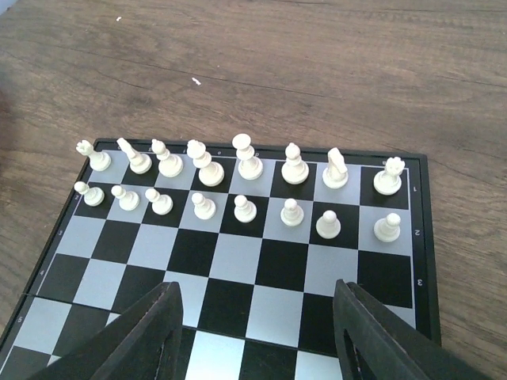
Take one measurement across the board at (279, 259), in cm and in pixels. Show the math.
Physical size ~ 28.1 cm
Edge pixels: (40, 259), (434, 259)
Size in pixels = 434 - 40 = 394 px
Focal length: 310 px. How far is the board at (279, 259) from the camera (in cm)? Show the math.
Distance = focal length * physical size / size in pixels = 310 * 28.1 / 394 = 22.1 cm
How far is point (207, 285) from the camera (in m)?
0.20
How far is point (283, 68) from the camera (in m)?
0.31
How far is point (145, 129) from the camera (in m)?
0.30
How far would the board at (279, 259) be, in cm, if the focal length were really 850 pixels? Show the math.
Distance = focal length * physical size / size in pixels = 850 * 28.1 / 394 = 60.6 cm
